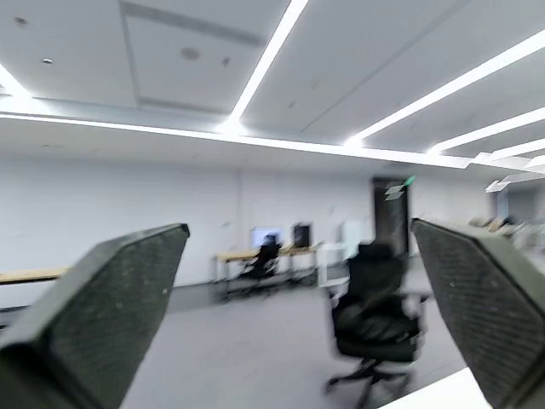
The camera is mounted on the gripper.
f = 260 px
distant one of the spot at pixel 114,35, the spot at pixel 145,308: The spot at pixel 114,35.
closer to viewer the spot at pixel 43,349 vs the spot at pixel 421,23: The spot at pixel 43,349.
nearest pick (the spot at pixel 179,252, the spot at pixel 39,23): The spot at pixel 179,252.
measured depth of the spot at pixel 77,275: 54 mm.
